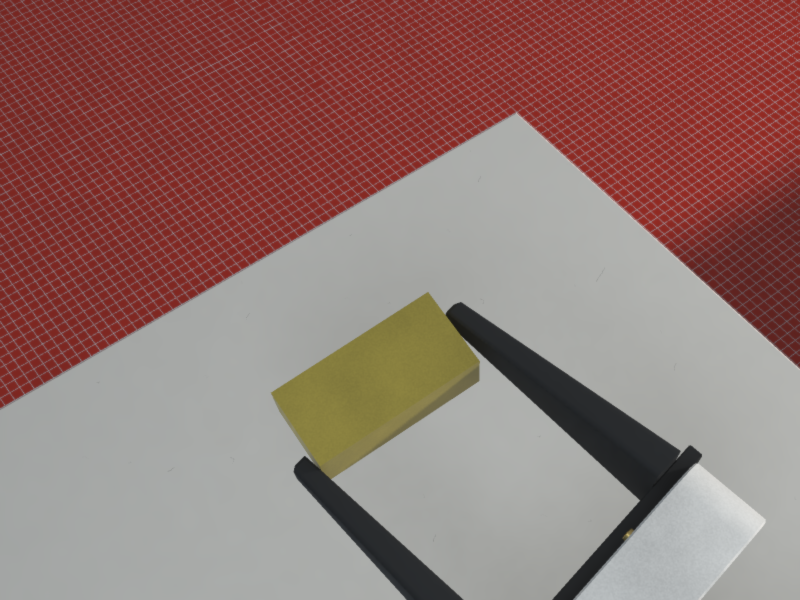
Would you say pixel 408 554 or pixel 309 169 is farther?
pixel 309 169

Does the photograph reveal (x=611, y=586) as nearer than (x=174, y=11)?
Yes

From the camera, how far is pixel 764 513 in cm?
61.2

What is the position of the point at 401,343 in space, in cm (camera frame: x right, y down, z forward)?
(0.1, 1.6, 47.3)

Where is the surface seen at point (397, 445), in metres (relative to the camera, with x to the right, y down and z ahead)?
(-0.001, 0.072, 0.630)

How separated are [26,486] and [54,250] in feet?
4.001

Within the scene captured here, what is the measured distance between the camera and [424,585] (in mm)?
435

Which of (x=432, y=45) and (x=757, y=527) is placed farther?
(x=432, y=45)

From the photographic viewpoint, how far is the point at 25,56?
78.90 inches

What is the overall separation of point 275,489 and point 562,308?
0.183m

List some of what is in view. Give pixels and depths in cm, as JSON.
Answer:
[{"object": "block", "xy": [377, 385], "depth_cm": 46.7}]

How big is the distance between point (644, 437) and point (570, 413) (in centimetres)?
2.9

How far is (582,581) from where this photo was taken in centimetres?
44.1

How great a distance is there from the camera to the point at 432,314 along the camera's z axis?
0.477 metres

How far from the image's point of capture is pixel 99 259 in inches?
69.92

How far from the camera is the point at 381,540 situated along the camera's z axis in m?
0.444

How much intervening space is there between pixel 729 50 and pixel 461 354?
170.0cm

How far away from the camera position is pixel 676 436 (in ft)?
2.086
